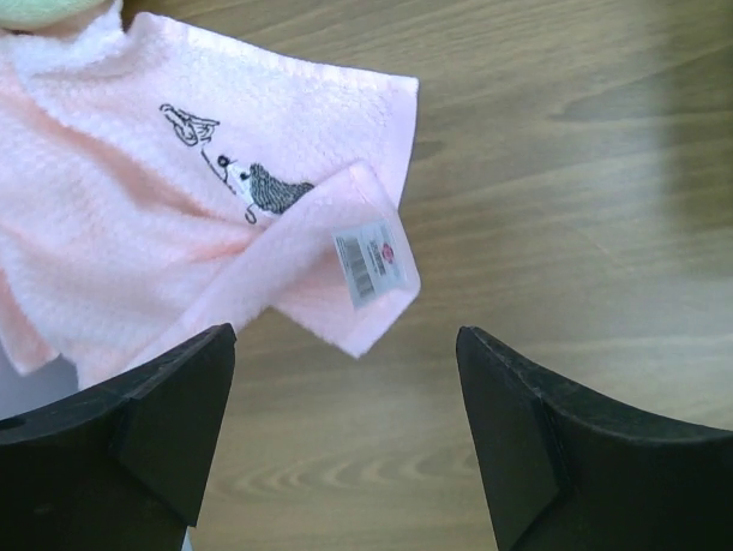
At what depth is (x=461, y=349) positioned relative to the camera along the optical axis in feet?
0.486

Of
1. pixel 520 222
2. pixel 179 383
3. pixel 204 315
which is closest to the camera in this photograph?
pixel 179 383

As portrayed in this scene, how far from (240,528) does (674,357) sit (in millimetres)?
255

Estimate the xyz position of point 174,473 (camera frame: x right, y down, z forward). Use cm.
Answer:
(-4.3, 4.4, 10.3)

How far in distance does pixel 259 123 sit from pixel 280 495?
203mm

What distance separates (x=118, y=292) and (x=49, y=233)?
42 millimetres

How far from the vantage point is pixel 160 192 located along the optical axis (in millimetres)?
224

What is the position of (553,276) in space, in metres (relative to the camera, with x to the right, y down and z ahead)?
(0.091, 0.001, 0.227)

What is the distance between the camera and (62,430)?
0.227 feet

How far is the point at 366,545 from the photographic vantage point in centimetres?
26.5

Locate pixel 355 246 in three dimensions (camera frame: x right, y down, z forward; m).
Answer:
(-0.004, -0.011, 0.189)

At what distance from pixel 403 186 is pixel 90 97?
150mm

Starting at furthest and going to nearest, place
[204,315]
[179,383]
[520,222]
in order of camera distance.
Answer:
[520,222], [204,315], [179,383]

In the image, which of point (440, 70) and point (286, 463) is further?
point (286, 463)

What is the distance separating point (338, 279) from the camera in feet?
0.747

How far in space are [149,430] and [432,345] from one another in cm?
16.7

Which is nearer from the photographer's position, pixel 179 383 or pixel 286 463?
pixel 179 383

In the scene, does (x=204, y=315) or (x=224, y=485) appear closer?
(x=204, y=315)

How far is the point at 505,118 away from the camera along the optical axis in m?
0.217

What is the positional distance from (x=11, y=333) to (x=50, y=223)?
0.231 ft

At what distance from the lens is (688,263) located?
22.0cm

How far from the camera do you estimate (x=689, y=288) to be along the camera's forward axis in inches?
8.73

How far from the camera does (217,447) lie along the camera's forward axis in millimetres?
264
